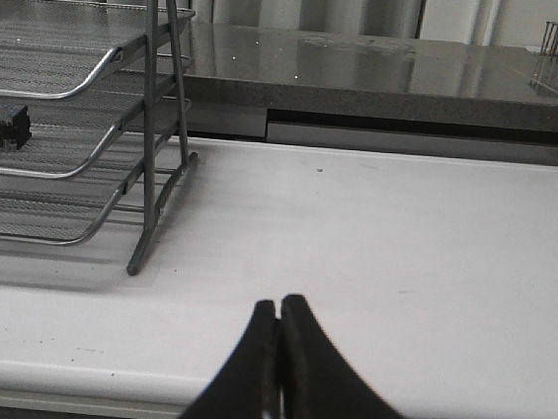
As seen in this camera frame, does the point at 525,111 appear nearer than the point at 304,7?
Yes

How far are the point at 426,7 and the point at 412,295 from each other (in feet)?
3.298

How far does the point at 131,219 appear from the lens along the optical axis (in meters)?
0.518

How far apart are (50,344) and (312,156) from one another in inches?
17.83

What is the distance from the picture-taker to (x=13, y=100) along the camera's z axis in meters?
0.355

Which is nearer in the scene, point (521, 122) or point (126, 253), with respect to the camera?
point (126, 253)

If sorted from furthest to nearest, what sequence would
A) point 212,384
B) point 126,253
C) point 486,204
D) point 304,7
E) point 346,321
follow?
1. point 304,7
2. point 486,204
3. point 126,253
4. point 346,321
5. point 212,384

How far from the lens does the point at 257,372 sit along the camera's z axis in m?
0.081

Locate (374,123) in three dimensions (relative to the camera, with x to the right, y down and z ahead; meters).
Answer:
(0.146, -0.132, 0.743)

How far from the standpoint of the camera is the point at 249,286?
17.12 inches

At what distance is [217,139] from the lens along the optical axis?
2.455 feet

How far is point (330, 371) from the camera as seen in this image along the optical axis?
0.080 meters

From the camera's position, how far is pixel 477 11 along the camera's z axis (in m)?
1.207

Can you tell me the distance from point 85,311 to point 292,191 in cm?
29.8

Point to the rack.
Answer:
(80,125)

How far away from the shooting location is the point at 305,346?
0.289 feet

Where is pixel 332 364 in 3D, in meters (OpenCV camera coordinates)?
(0.009, 0.026, 0.082)

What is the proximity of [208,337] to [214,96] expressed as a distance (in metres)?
0.438
